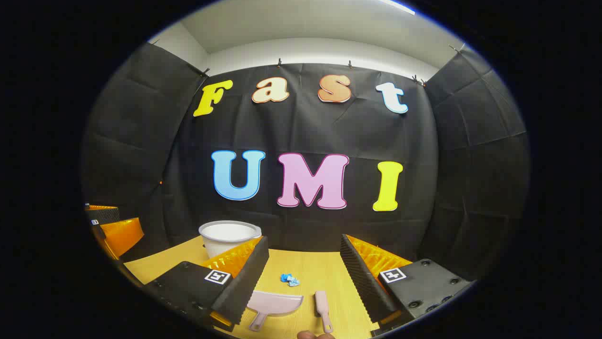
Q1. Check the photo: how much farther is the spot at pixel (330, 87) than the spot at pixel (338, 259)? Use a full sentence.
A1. Measured from the camera, the spot at pixel (330, 87) sits behind the spot at pixel (338, 259) by 0.168 m.

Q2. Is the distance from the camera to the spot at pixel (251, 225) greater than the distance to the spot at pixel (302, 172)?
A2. no

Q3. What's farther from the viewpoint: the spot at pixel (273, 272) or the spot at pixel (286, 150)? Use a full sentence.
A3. Comparing how far the spot at pixel (273, 272) and the spot at pixel (286, 150) are from the camera, the farther is the spot at pixel (286, 150).

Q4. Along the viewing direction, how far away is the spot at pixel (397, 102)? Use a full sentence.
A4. From the lens, the spot at pixel (397, 102) is about 0.794 m away.

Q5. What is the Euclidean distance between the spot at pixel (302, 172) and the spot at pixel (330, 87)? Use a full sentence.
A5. Measured in 3D, the distance from the spot at pixel (302, 172) to the spot at pixel (330, 87) is 0.640 m.

